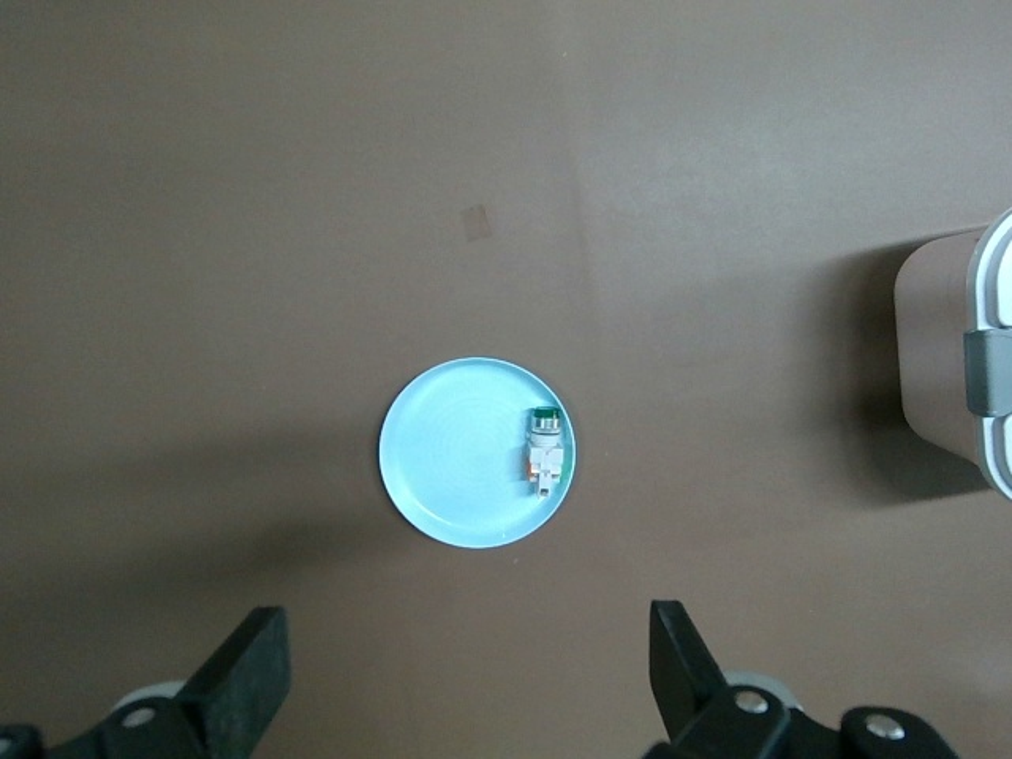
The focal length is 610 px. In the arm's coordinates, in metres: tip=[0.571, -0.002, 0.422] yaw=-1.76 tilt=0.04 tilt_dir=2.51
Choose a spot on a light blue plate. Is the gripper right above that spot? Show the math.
Light blue plate: at (454, 427)
Spot straight below the gripper: (508, 397)
Offset right in the image: about -0.052 m
Offset up in the image: about -0.028 m
Image right, in the arm's axes = (cos(yaw), sin(yaw)) = (cos(-1.76), sin(-1.76)) = (-0.188, -0.982)
Image up, in the arm's axes = (-sin(yaw), cos(yaw)) = (0.982, -0.188)
Move = offset right * image right + offset up * image up = -0.052 * (-0.188, -0.982) + (-0.028) * (0.982, -0.188) = (-0.018, 0.056) m
Target = tip + move = (0.571, -0.002) + (-0.018, 0.056) = (0.553, 0.054) m
Length of the move = sqrt((-0.018)^2 + 0.056^2) = 0.059 m
Lined up (within 0.02 m)? 0.059 >= 0.02, so no
